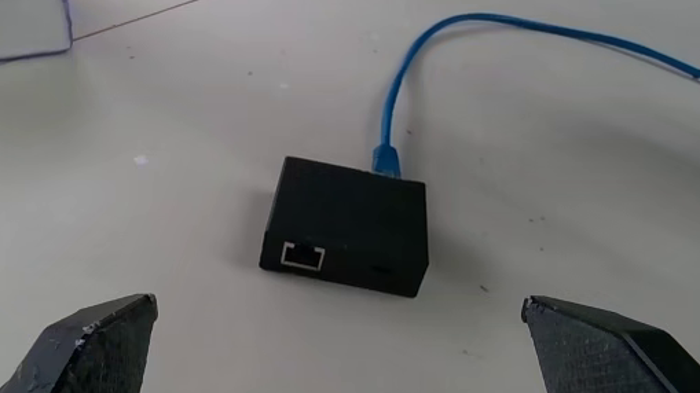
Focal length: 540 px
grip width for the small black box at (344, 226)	5.2 centimeters
